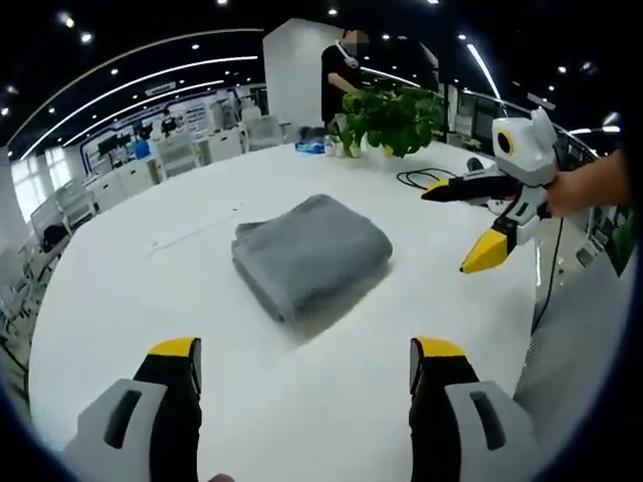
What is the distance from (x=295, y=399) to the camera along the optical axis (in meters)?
0.163

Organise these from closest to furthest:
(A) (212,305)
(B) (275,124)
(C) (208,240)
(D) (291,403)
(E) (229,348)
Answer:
1. (D) (291,403)
2. (E) (229,348)
3. (A) (212,305)
4. (C) (208,240)
5. (B) (275,124)

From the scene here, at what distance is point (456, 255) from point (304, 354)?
0.298 m

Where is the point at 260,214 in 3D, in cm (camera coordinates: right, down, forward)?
(-12.2, -6.6, 45.1)

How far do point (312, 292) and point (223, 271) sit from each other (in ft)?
0.538

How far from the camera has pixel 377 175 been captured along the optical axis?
0.630 metres

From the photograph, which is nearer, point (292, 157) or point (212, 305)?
point (212, 305)

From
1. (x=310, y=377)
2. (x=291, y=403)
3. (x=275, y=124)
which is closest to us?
(x=291, y=403)

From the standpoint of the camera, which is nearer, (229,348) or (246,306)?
(229,348)

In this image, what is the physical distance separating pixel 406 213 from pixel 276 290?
0.339 meters

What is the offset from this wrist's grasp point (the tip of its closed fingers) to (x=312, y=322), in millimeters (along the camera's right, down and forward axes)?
(-2, 40, 112)

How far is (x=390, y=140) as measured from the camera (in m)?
0.574

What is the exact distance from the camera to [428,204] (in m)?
0.471

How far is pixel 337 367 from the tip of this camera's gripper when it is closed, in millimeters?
101

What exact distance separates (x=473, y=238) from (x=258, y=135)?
279.7cm

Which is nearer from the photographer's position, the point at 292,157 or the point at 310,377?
the point at 310,377

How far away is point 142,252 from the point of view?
0.358 meters

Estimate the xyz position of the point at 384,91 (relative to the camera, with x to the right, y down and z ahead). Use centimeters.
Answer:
(22.2, -50.3, 54.4)

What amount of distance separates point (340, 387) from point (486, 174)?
300 millimetres

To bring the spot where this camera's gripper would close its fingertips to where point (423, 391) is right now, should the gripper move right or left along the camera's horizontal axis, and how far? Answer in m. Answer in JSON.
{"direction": "right", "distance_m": 0.047}

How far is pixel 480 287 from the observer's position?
0.829 ft

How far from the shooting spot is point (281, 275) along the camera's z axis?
0.786 feet

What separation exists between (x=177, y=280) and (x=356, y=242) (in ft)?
0.942

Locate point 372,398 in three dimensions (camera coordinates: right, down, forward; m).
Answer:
(0.053, 0.146, 0.160)

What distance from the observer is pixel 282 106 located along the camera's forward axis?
2.934 metres

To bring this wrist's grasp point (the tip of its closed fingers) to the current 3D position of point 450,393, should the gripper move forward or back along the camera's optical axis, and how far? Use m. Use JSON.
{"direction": "back", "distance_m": 0.072}

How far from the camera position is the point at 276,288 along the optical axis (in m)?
0.226
